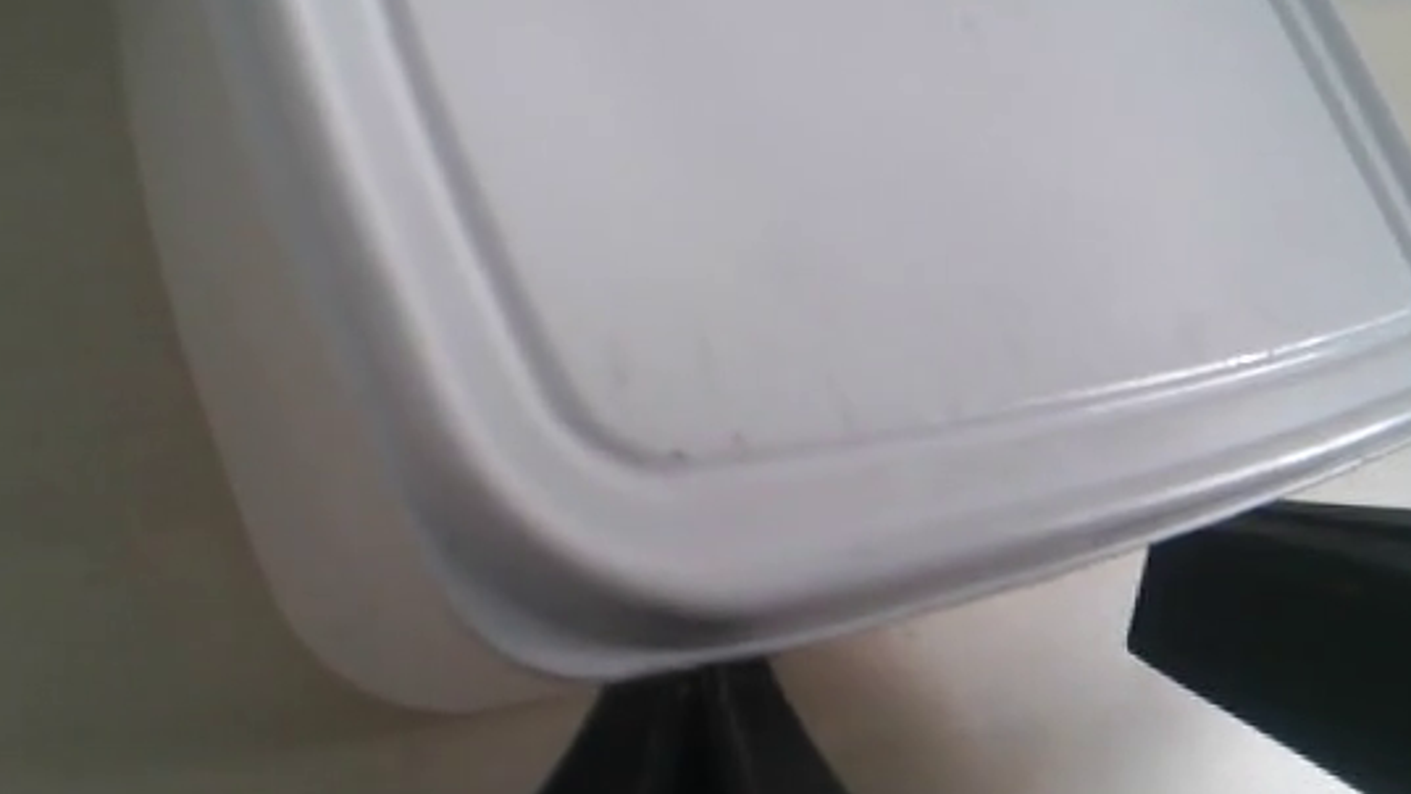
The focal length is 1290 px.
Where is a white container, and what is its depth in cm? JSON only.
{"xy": [726, 240], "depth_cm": 13.5}
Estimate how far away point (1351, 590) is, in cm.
15.8
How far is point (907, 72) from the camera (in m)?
0.163
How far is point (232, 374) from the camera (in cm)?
16.3
